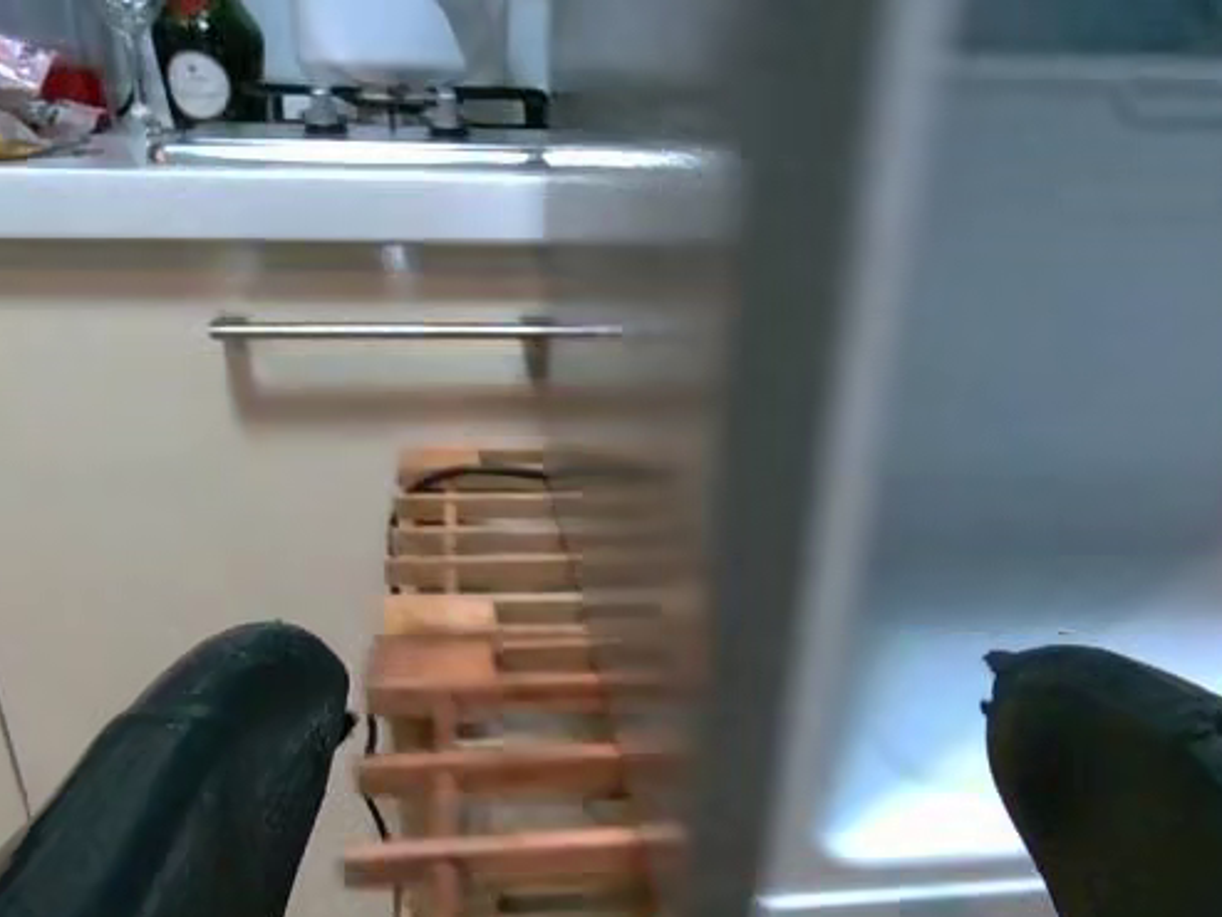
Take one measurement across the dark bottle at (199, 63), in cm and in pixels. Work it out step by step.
Actual span ≈ 9.3 cm
Edge pixels: (159, 63), (263, 63)
Span in the image = 263 - 159 = 104 px
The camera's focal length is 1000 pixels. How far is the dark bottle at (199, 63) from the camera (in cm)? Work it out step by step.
Distance = focal length * actual span / span in the image = 1000 * 9.3 / 104 = 89.4 cm
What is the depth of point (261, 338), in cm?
61.5
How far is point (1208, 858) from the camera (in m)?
0.07
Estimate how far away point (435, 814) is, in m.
0.32
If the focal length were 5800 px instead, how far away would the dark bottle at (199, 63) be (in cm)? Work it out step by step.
Distance = focal length * actual span / span in the image = 5800 * 9.3 / 104 = 518.7 cm
